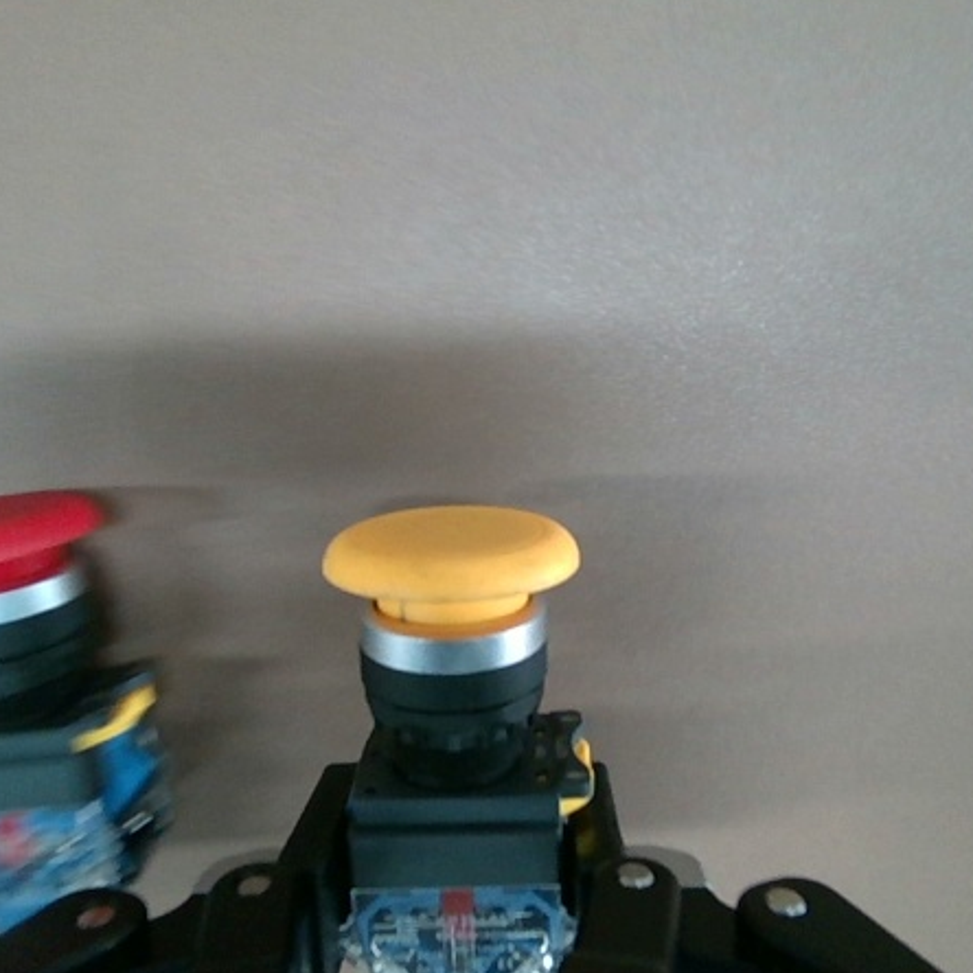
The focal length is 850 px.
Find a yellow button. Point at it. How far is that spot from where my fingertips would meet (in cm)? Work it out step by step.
Where the fingertips would meet: at (464, 807), depth ≈ 16.4 cm
Yellow button: at (435, 566), depth ≈ 12.9 cm
Forward = object depth - fingertip depth = 12.9 - 16.4 = -3.5 cm
Right of the fingertips ≈ -0.2 cm
Down from the fingertips ≈ -4.9 cm
Distance = √(forward² + right² + down²) = √((-3.5)² + (-0.2)² + (-4.9)²) = 6.0 cm
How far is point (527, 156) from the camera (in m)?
0.164
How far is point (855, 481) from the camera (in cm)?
18.0
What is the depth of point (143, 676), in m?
0.173
